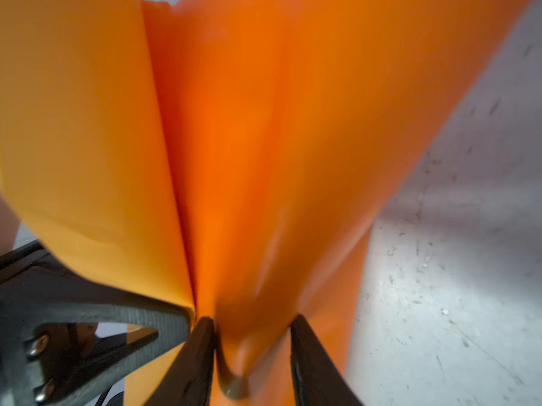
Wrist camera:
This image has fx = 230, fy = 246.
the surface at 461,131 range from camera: 9.6cm
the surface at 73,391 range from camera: 9.8cm
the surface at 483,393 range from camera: 11.3cm
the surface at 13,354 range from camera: 8.4cm
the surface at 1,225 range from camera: 9.6cm
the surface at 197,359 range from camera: 7.0cm
